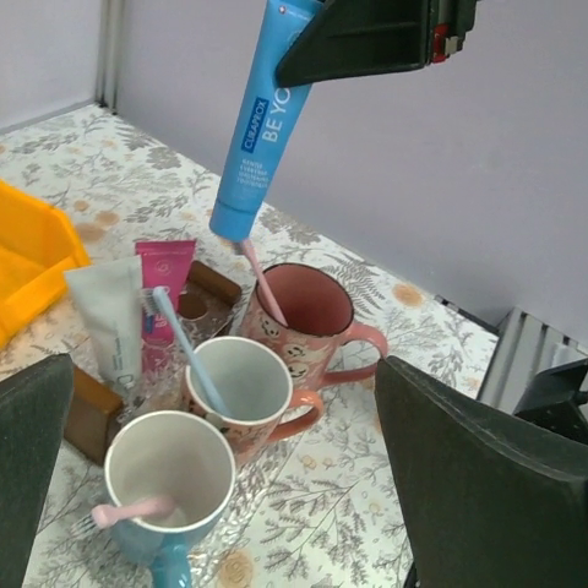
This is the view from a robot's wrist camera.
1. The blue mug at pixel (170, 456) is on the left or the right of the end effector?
left
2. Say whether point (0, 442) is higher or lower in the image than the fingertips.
lower
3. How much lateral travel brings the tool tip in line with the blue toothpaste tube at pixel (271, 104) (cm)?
right: 2.5 centimetres
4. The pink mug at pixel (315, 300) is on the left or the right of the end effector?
right
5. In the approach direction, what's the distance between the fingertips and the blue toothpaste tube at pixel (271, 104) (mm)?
roughly 209 millimetres
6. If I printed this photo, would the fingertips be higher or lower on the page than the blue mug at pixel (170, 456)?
higher
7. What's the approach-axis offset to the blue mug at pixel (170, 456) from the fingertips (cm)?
roughly 7.3 centimetres
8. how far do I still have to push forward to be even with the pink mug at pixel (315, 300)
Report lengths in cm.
roughly 22.7 centimetres
